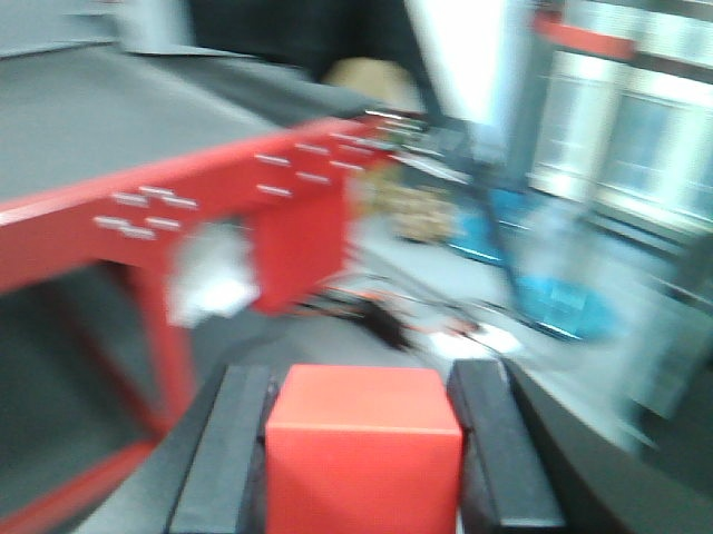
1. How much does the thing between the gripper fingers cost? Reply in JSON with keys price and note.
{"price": null, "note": "can't tell the price from a photo"}
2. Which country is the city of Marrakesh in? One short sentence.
Marrakesh is in Morocco.
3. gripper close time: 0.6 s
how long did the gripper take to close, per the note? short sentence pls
The gripper took 0.6 s to close.
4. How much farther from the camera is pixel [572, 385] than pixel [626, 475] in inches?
59.1
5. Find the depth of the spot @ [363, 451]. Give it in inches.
3.7
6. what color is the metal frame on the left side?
Red
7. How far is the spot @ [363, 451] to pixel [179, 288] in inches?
39.7
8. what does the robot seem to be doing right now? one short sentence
It seems to be holding a red block between its gripper fingers.
